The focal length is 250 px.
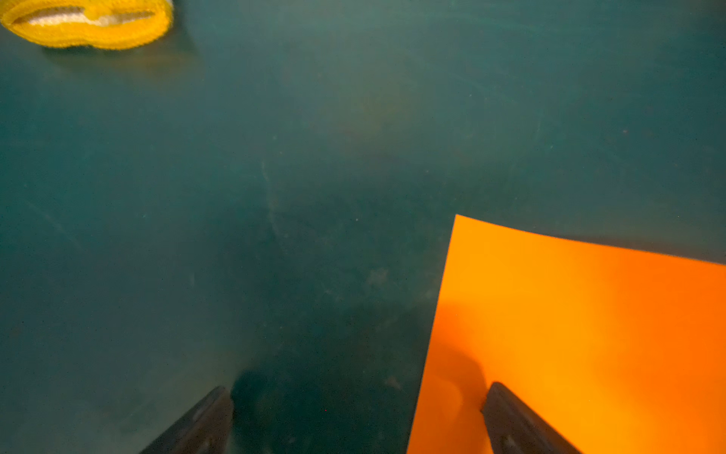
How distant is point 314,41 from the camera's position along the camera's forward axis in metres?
0.119

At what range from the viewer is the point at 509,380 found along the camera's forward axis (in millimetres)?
96

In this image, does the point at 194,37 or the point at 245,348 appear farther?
the point at 194,37

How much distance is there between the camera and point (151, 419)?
96 mm

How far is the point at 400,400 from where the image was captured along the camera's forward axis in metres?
0.095

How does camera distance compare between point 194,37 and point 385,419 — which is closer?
point 385,419

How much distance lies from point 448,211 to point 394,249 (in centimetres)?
2.7

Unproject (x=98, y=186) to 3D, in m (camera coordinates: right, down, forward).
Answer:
(-0.114, -0.024, 0.110)

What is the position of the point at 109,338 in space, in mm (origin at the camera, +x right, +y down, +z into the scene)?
(-99, 35, 101)

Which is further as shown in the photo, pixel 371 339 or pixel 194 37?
pixel 194 37

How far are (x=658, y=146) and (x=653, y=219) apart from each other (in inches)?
1.20

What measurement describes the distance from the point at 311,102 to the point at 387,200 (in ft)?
0.180

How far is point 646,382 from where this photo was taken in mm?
95

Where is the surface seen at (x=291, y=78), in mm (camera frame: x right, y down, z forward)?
(-31, -71, 116)

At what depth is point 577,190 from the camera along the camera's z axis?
0.349 feet

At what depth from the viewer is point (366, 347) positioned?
0.098 meters

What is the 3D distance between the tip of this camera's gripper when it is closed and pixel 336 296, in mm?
33

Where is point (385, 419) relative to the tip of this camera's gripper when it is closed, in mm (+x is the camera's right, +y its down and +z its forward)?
(11, 10, 1)

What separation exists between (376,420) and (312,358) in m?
0.032

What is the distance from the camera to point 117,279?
10.4 centimetres

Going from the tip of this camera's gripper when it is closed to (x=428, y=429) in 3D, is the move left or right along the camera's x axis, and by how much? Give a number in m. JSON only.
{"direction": "right", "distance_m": 0.026}

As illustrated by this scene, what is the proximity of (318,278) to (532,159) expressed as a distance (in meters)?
0.102

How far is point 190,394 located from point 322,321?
5.6cm

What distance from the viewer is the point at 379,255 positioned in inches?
4.08
